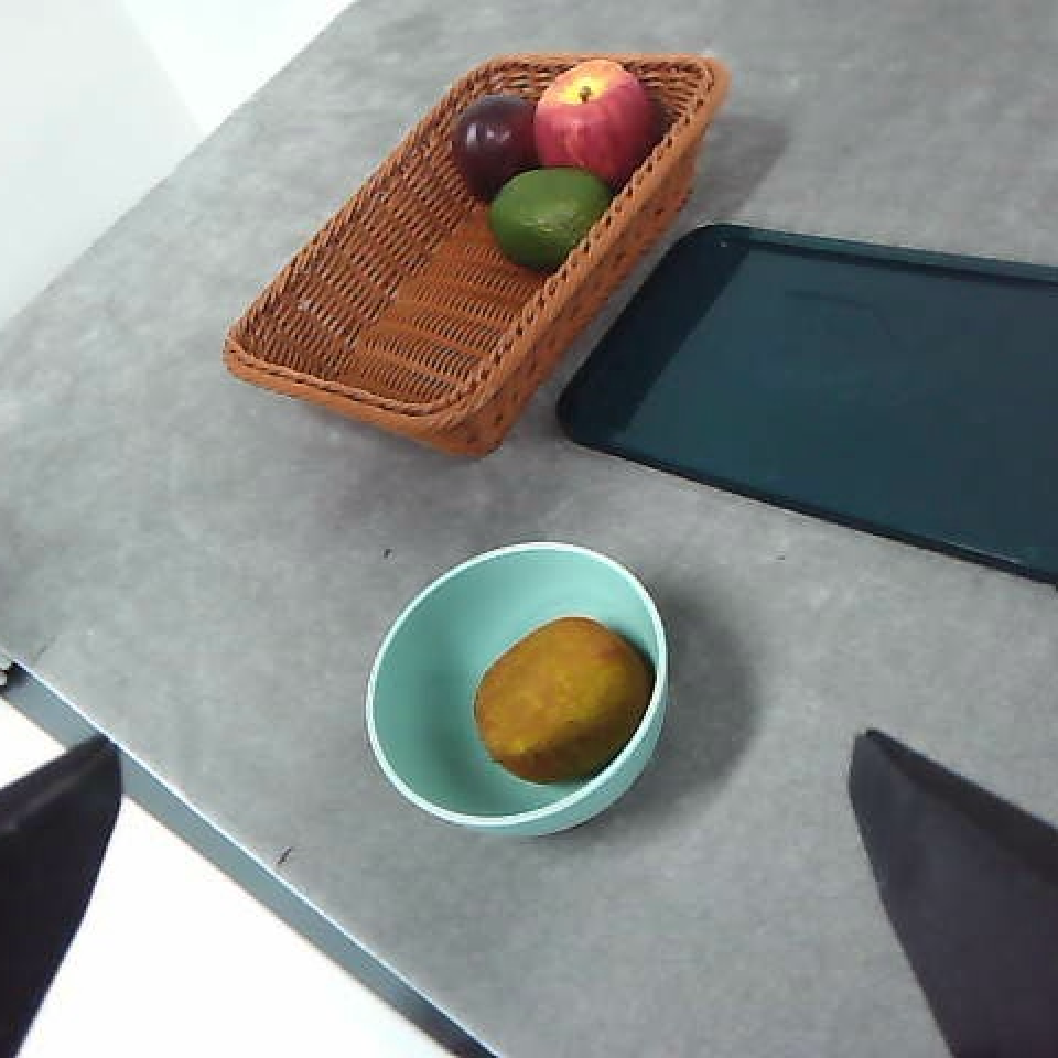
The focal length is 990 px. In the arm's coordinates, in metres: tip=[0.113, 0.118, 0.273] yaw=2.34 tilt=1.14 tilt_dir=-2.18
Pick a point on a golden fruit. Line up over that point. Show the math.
Golden fruit: at (563, 699)
Going straight down, the gripper lands: below the picture
Offset right in the picture ≈ -0.052 m
Offset up in the picture ≈ 0.139 m
Picture right, in the arm's axes = (cos(yaw), sin(yaw)) = (cos(2.34), sin(2.34)) = (-0.696, 0.718)
Picture up, in the arm's axes = (-sin(yaw), cos(yaw)) = (-0.718, -0.696)
Move = offset right · picture right + offset up · picture up = -0.052 · (-0.696, 0.718) + 0.139 · (-0.718, -0.696) = (-0.064, -0.134) m
Target = tip + move = (0.113, 0.118) + (-0.064, -0.134) = (0.049, -0.016) m
Length of the move = √((-0.064)² + (-0.134)²) = 0.148 m
Already lined up (within 0.02 m)? 0.148 ≥ 0.02, so no
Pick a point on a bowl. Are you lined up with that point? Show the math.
Bowl: at (435, 695)
Going straight down, the gripper lands: below the picture
Offset right in the picture ≈ -0.112 m
Offset up in the picture ≈ 0.164 m
Picture right, in the arm's axes = (cos(yaw), sin(yaw)) = (cos(2.34), sin(2.34)) = (-0.696, 0.718)
Picture up, in the arm's axes = (-sin(yaw), cos(yaw)) = (-0.718, -0.696)
Move = offset right · picture right + offset up · picture up = -0.112 · (-0.696, 0.718) + 0.164 · (-0.718, -0.696) = (-0.040, -0.195) m
Target = tip + move = (0.113, 0.118) + (-0.040, -0.195) = (0.073, -0.077) m
Length of the move = √((-0.040)² + (-0.195)²) = 0.199 m
Lined up (within 0.02 m)? 0.199 ≥ 0.02, so no
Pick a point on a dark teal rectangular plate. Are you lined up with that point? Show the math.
Dark teal rectangular plate: at (887, 397)
Going straight down, the gripper lands: below the picture
Offset right in the picture ≈ 0.099 m
Offset up in the picture ≈ 0.286 m
Picture right, in the arm's axes = (cos(yaw), sin(yaw)) = (cos(2.34), sin(2.34)) = (-0.696, 0.718)
Picture up, in the arm's axes = (-sin(yaw), cos(yaw)) = (-0.718, -0.696)
Move = offset right · picture right + offset up · picture up = 0.099 · (-0.696, 0.718) + 0.286 · (-0.718, -0.696) = (-0.274, -0.128) m
Target = tip + move = (0.113, 0.118) + (-0.274, -0.128) = (-0.161, -0.010) m
Length of the move = √((-0.274)² + (-0.128)²) = 0.302 m
Lined up (within 0.02 m)? 0.302 ≥ 0.02, so no
